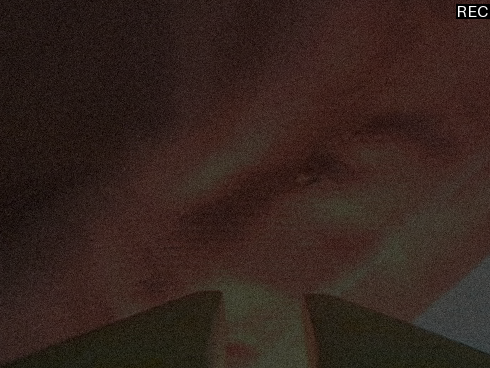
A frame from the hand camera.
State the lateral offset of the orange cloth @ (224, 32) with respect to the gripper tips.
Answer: 0.7cm to the left
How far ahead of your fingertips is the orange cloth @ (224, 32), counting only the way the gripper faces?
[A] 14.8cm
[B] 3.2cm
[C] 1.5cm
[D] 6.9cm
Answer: B
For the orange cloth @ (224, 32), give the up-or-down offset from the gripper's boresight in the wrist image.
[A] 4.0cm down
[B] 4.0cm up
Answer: B
